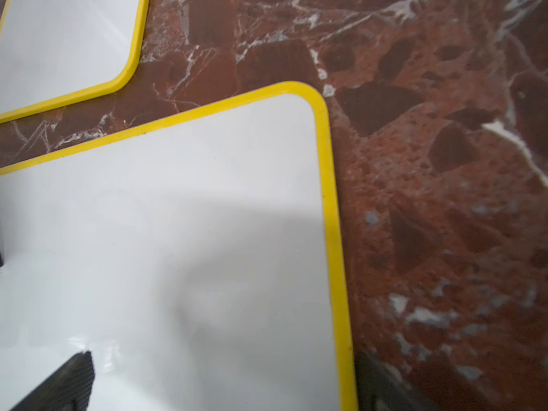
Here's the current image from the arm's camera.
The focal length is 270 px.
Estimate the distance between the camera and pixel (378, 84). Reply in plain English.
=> The depth at pixel (378, 84) is 0.129 m.
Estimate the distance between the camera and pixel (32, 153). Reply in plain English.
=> The depth at pixel (32, 153) is 0.186 m.
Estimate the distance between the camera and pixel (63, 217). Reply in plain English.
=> The depth at pixel (63, 217) is 0.157 m.
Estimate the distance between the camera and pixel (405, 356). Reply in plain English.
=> The depth at pixel (405, 356) is 0.103 m.
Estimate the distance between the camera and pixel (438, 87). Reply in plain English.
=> The depth at pixel (438, 87) is 0.122 m.
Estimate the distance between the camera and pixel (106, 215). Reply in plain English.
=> The depth at pixel (106, 215) is 0.148 m.
